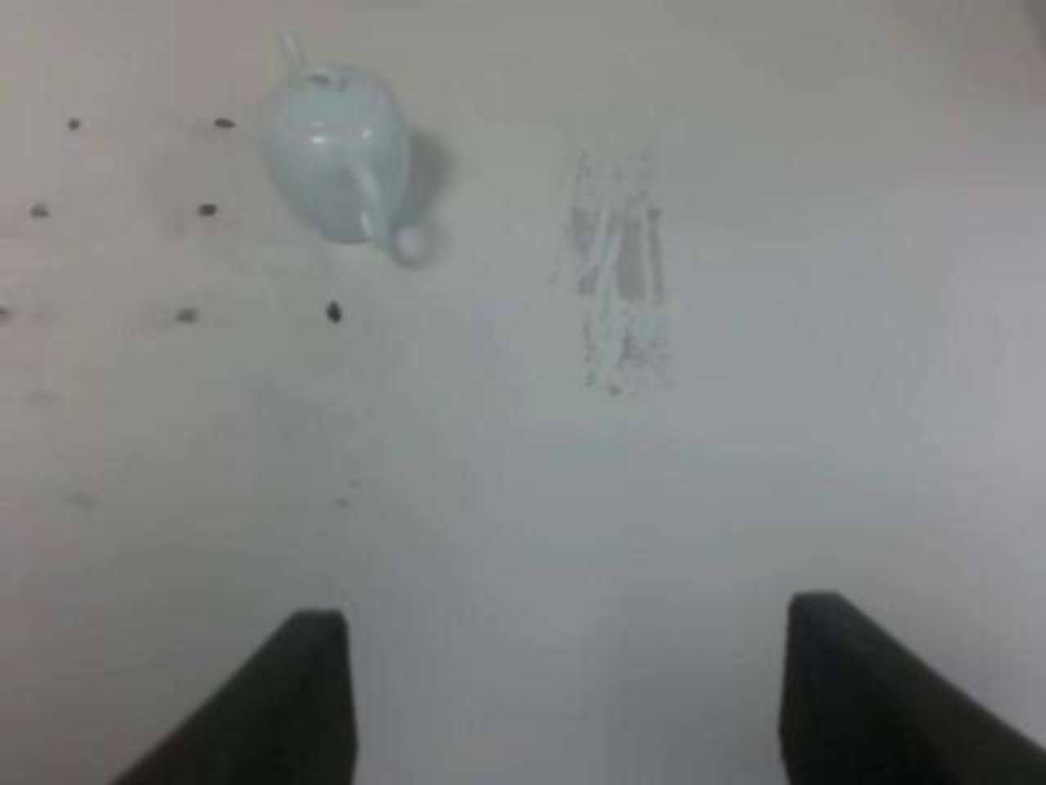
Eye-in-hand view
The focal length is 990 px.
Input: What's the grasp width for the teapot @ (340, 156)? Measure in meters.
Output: 0.070 meters.
